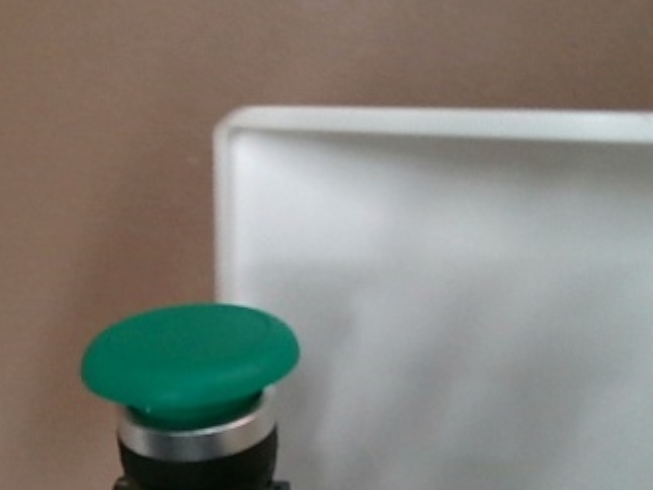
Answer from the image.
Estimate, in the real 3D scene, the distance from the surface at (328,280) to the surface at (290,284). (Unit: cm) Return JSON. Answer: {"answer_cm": 1.1}
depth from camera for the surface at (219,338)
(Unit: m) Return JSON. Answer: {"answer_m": 0.139}
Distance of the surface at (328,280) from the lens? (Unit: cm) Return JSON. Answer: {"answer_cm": 22.3}
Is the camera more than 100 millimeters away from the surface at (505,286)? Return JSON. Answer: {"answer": true}
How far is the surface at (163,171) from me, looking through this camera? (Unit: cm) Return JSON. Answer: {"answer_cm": 27.5}
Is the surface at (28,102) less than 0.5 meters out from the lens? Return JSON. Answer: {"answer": true}
